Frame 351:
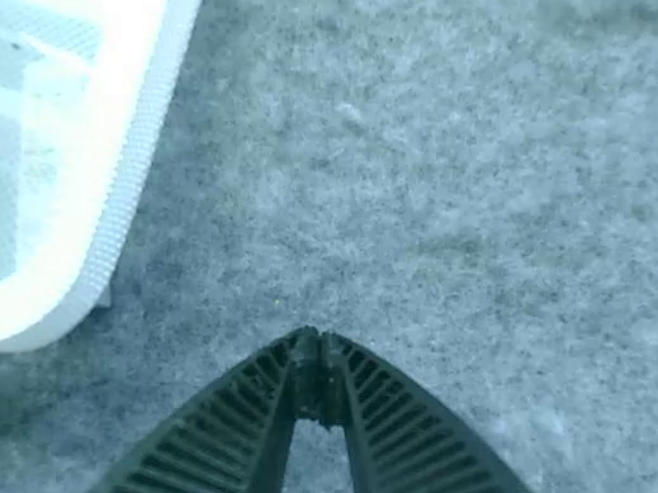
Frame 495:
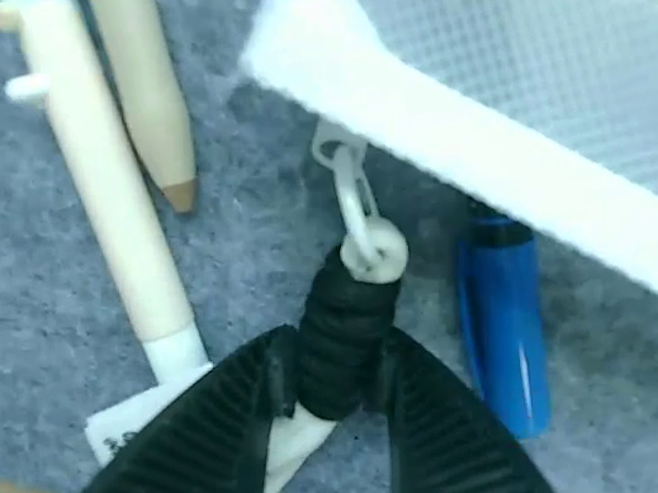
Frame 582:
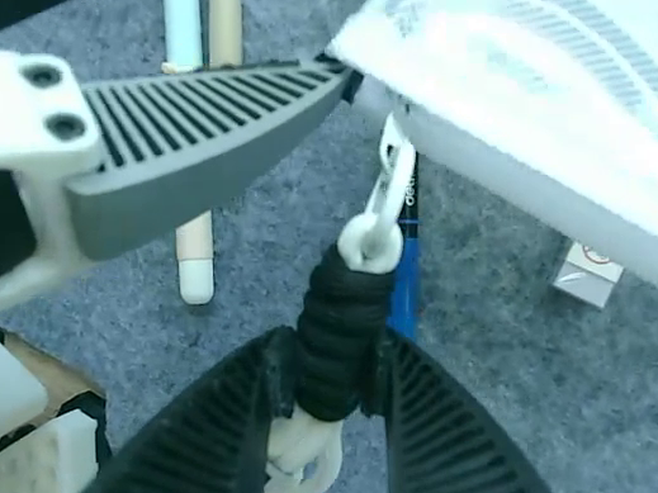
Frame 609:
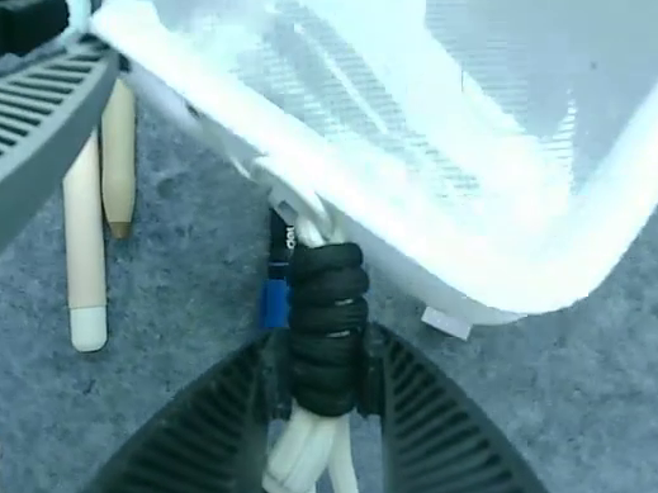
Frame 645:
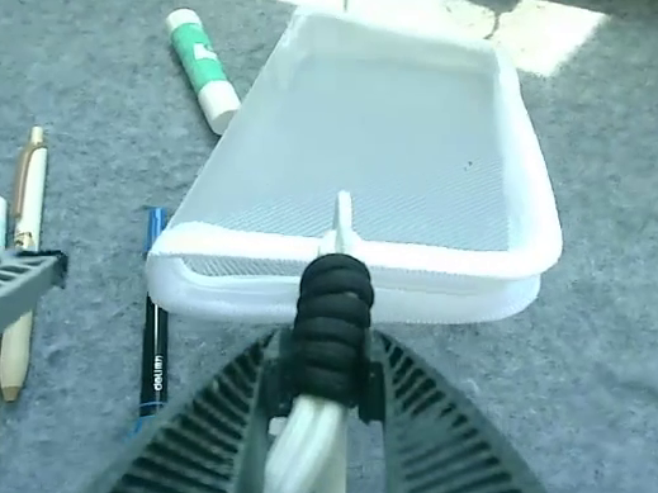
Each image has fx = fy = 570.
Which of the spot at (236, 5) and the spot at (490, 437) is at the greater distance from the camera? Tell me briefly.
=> My answer is the spot at (236, 5).
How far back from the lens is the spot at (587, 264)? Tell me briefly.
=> Looks like 26.9 centimetres.
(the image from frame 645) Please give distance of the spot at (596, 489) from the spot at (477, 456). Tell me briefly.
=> I'd say 17.4 centimetres.
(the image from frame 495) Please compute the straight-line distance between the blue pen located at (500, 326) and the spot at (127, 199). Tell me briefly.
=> They're about 7.4 centimetres apart.
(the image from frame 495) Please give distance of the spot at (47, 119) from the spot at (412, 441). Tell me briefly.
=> Close to 9.4 centimetres.
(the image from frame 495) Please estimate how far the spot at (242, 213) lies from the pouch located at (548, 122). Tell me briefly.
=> Approximately 6.1 centimetres.
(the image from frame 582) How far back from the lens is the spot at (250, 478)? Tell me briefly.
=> 9.3 centimetres, roughly.
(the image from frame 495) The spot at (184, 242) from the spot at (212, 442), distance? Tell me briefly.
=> ~4.4 centimetres
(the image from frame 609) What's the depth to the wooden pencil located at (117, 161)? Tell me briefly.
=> The wooden pencil located at (117, 161) sits about 20.4 centimetres away.
